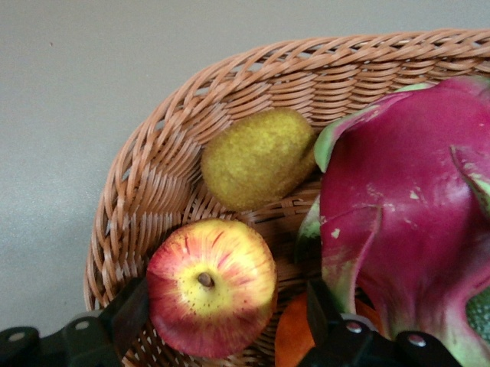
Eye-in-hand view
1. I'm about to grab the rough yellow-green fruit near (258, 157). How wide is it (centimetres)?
About 6.4 cm across.
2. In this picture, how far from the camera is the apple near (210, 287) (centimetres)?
The apple near (210, 287) sits about 14.6 cm away.
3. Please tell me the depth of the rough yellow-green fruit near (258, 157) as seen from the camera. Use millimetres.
Close to 149 mm.
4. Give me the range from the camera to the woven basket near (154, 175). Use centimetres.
I'd estimate 15.6 cm.
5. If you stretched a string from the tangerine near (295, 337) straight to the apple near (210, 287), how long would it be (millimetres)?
Just about 56 mm.
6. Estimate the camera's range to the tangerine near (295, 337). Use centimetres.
It's about 15.9 cm away.
